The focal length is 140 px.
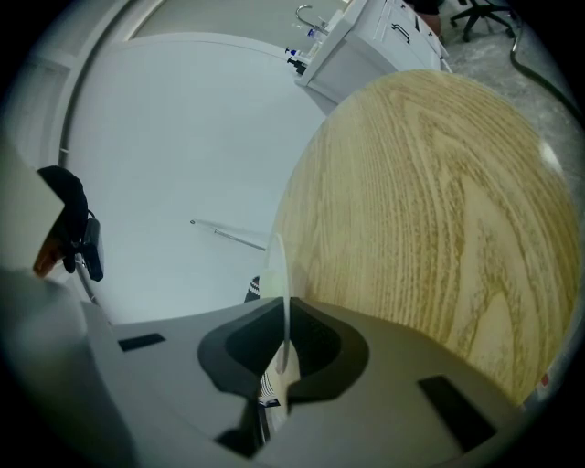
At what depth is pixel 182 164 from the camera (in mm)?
615

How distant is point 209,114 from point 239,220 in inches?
24.68

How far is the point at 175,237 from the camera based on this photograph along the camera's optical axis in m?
0.77

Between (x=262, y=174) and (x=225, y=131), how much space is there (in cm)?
31.2

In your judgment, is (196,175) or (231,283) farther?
(231,283)

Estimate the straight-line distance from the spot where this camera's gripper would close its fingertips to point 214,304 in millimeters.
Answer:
1301

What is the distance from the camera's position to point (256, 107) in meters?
0.56

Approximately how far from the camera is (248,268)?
0.96 meters

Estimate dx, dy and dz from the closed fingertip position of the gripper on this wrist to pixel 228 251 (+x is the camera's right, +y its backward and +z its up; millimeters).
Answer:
(-444, -774, -87)

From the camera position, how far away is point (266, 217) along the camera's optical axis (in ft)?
2.74

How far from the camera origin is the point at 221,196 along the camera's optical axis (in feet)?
2.41

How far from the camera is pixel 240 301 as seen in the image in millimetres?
1063

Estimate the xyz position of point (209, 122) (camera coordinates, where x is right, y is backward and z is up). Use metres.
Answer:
(-0.446, -0.550, 0.571)

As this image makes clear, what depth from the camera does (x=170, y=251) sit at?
0.79 meters

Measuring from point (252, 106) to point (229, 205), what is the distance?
56.0cm

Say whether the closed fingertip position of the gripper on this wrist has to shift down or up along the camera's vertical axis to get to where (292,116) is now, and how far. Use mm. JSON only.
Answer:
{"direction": "up", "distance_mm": 661}

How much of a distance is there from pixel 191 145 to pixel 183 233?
0.55 metres

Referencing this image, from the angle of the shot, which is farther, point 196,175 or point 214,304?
point 214,304

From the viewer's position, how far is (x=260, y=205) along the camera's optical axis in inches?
31.41

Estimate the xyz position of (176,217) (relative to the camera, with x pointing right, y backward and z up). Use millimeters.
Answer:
(-749, -724, 90)

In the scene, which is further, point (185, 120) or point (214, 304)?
point (214, 304)

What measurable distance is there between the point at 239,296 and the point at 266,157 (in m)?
1.05

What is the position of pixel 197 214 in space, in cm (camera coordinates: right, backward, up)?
(-59.6, -75.0, 10.4)

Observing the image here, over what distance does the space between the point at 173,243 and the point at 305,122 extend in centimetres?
113.5
